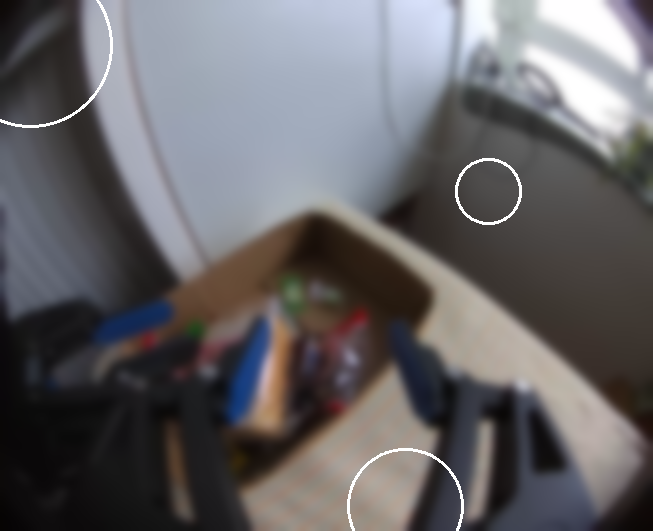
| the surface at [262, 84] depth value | 22.1 cm |
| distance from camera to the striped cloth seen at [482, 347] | 22.5 cm |
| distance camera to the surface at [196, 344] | 11.9 cm |
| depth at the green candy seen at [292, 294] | 26.7 cm |
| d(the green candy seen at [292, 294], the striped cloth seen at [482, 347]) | 21.8 cm |
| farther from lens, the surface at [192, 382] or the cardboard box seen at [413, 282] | the cardboard box seen at [413, 282] |
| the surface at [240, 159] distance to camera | 26.3 cm |
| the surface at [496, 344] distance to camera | 22.5 cm |
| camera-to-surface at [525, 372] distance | 19.6 cm |
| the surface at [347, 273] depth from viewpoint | 29.0 cm |
